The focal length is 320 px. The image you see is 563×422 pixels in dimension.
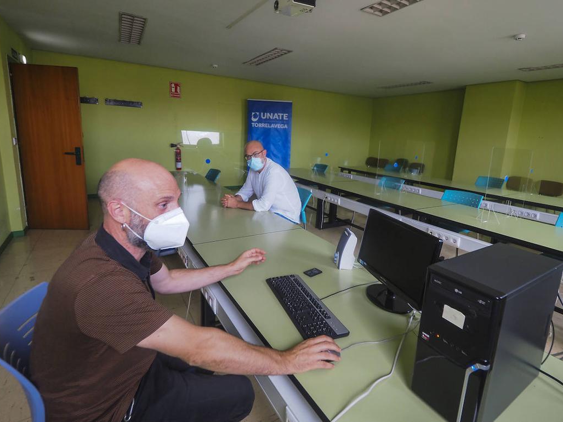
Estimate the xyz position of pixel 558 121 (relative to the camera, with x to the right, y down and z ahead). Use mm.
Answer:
(4956, -1600, 5555)

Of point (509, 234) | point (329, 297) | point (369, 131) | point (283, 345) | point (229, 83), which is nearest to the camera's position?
point (283, 345)

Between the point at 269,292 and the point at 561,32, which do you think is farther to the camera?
the point at 561,32

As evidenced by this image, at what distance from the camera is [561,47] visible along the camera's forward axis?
12.5 feet

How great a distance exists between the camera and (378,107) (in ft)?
30.3

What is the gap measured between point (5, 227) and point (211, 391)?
3942 millimetres

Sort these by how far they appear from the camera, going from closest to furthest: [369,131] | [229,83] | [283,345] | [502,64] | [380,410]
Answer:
[380,410], [283,345], [502,64], [229,83], [369,131]

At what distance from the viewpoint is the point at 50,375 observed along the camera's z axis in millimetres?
943

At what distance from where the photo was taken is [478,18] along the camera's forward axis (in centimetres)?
312

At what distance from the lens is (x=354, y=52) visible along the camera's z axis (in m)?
4.54

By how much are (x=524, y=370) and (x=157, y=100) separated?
22.7ft

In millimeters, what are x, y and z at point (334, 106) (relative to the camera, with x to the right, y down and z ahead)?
(1453, -2877, 8711)

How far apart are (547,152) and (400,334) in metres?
6.62

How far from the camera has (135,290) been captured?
3.04 feet

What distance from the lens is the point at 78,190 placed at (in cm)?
441

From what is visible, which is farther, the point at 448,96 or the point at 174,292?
the point at 448,96

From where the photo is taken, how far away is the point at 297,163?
8553 millimetres

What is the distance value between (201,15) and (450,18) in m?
2.58

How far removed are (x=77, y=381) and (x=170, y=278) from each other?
0.56 m

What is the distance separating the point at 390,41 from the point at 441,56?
1.03 meters

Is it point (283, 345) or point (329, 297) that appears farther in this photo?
point (329, 297)

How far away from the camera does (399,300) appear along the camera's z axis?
4.44 ft

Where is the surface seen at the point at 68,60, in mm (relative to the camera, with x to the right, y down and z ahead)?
(-3682, -2614, 5639)
